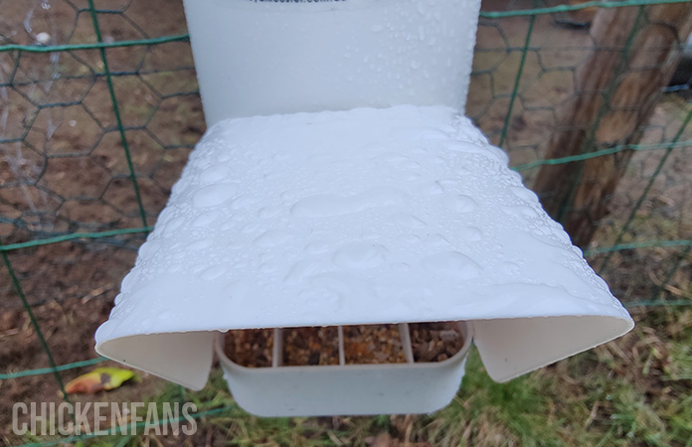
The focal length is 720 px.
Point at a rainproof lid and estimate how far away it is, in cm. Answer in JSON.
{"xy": [355, 245], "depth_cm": 40.0}
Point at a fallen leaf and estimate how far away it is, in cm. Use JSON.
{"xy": [98, 380], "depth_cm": 73.0}
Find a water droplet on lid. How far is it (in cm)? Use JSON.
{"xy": [451, 265], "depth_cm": 39.3}
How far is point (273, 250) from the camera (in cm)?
40.4
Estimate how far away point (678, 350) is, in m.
0.805
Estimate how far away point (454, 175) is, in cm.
45.1
